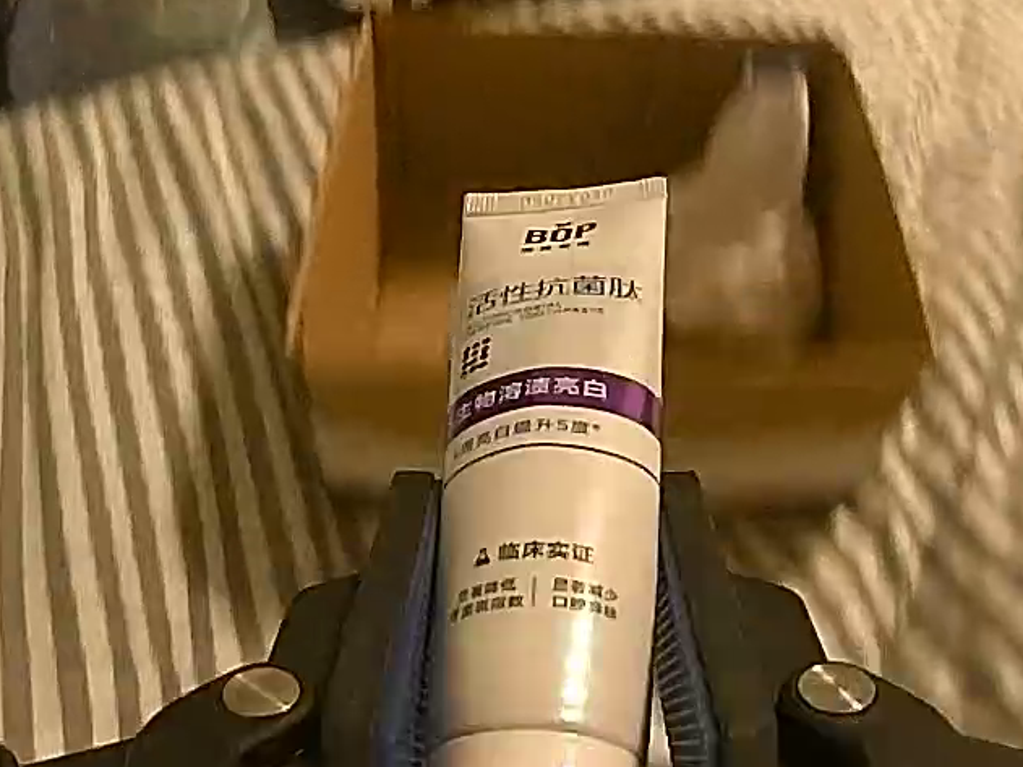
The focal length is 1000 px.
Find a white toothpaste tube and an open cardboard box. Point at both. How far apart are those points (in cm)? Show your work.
White toothpaste tube: pixel (555, 469), depth ~ 10.3 cm
Open cardboard box: pixel (414, 179), depth ~ 45.3 cm
Gap in the image plane ~ 8.1 cm
Depth gap = 45.3 - 10.3 = 35.0 cm
Straight-line distance = sqrt(gap in the image plane**2 + depth gap**2) = sqrt(8.1**2 + 35.0**2) = 35.9 cm
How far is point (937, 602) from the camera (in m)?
0.332
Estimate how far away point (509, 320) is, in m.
0.114
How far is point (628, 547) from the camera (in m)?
0.100
